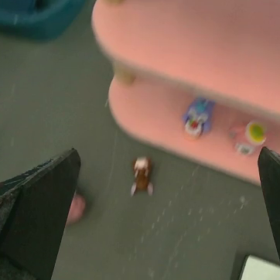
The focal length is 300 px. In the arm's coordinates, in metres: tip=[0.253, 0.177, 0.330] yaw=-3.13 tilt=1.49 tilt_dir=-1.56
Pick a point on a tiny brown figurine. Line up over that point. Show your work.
Tiny brown figurine: at (141, 175)
Spot straight below the gripper: (165, 263)
Gap right in the image ≈ -0.036 m
Gap up in the image ≈ 0.112 m
Image right, in the arm's axes = (cos(yaw), sin(yaw)) = (cos(-3.13), sin(-3.13)) = (-1.000, -0.012)
Image up, in the arm's axes = (-sin(yaw), cos(yaw)) = (0.012, -1.000)
Move = gap right × image right + gap up × image up = -0.036 × (-1.000, -0.012) + 0.112 × (0.012, -1.000) = (0.037, -0.112) m
Goal = tip + move = (0.253, 0.177) + (0.037, -0.112) = (0.290, 0.065) m
Length of the move = √(0.037² + (-0.112)²) = 0.118 m
Lined up before moving (within 0.02 m)? 0.118 ≥ 0.02, so no
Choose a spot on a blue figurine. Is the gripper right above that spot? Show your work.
Blue figurine: at (195, 118)
Spot straight below the gripper: (165, 263)
Gap right in the image ≈ 0.041 m
Gap up in the image ≈ 0.181 m
Image right, in the arm's axes = (cos(yaw), sin(yaw)) = (cos(-3.13), sin(-3.13)) = (-1.000, -0.012)
Image up, in the arm's axes = (-sin(yaw), cos(yaw)) = (0.012, -1.000)
Move = gap right × image right + gap up × image up = 0.041 × (-1.000, -0.012) + 0.181 × (0.012, -1.000) = (-0.039, -0.181) m
Goal = tip + move = (0.253, 0.177) + (-0.039, -0.181) = (0.214, -0.004) m
Length of the move = √((-0.039)² + (-0.181)²) = 0.185 m
Lined up (within 0.02 m)? 0.185 ≥ 0.02, so no
